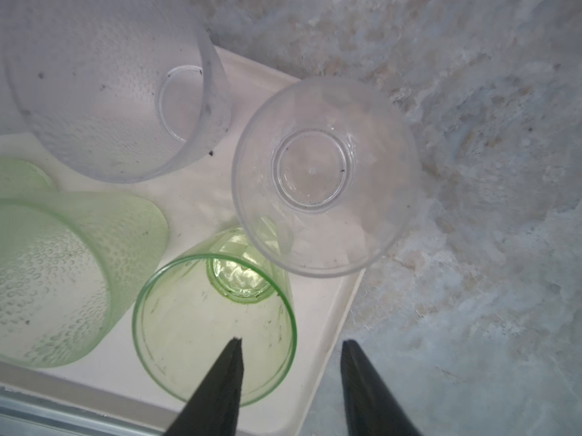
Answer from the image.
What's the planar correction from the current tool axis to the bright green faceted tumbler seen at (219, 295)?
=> It's 0.05 m to the left and 0.05 m down.
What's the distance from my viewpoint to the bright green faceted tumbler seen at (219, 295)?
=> It's about 0.18 m away.
